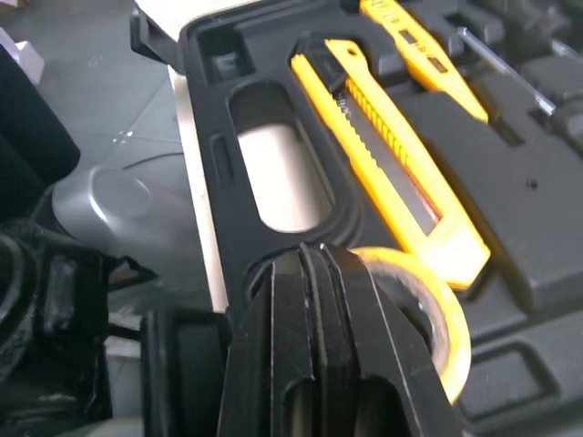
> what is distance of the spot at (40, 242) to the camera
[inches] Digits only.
9.8
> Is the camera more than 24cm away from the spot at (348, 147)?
no
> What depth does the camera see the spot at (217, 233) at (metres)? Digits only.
0.121
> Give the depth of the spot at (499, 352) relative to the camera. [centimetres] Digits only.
10.3
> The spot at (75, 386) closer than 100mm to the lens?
no
